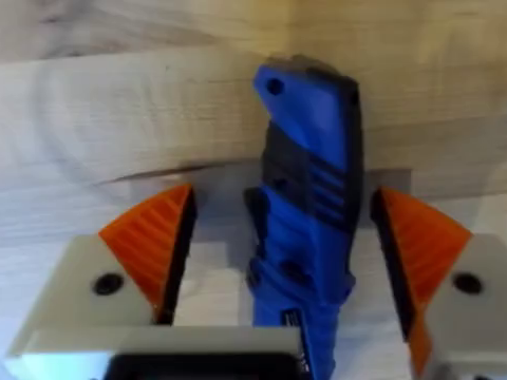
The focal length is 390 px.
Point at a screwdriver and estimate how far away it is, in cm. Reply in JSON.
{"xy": [306, 158], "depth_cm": 18.3}
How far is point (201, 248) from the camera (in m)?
0.219
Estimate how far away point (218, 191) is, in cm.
20.6
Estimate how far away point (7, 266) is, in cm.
21.4
